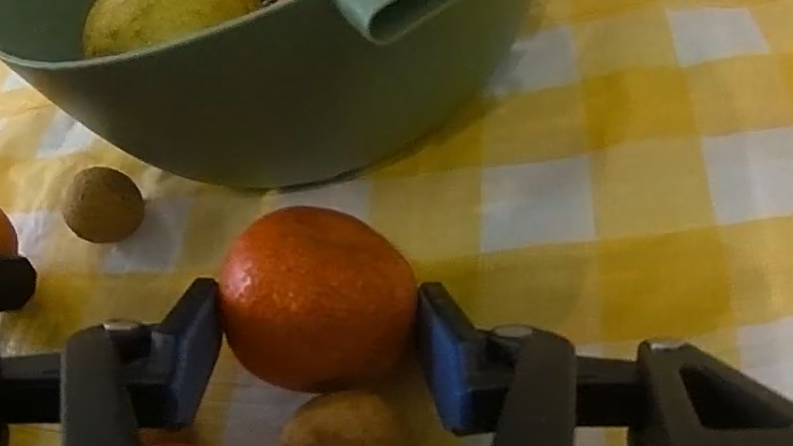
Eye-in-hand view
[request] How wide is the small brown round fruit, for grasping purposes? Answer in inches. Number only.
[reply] 1.1
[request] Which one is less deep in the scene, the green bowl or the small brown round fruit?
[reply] green bowl
